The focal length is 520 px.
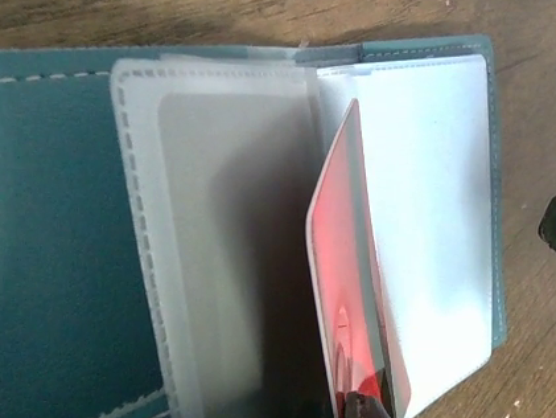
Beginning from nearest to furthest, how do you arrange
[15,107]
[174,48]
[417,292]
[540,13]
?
[15,107] < [174,48] < [417,292] < [540,13]

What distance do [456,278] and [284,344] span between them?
2.51 inches

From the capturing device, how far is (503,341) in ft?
0.61

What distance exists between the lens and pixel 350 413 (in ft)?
0.27

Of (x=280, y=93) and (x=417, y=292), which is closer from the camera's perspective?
(x=280, y=93)

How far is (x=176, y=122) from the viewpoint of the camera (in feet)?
0.26

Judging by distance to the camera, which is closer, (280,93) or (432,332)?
(280,93)

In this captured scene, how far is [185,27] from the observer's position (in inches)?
3.97

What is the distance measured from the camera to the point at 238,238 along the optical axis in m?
0.09

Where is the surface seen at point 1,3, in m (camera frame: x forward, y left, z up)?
(0.083, 0.040, 0.030)

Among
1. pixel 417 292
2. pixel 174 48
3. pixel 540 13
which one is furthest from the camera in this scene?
pixel 540 13

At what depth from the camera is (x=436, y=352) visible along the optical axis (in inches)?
5.38

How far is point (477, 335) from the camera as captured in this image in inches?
5.92

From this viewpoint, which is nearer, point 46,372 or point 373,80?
point 46,372

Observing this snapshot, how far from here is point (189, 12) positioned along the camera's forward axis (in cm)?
10.1

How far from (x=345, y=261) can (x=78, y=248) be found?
0.04 metres

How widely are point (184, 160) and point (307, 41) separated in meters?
0.05

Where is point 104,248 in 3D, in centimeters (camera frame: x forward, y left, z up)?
(8.5, 2.7, -0.6)

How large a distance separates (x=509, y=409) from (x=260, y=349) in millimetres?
150

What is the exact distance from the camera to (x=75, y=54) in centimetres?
8.7

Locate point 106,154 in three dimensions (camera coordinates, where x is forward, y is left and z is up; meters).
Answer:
(0.084, 0.026, 0.008)

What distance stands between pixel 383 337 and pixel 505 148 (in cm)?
10.1
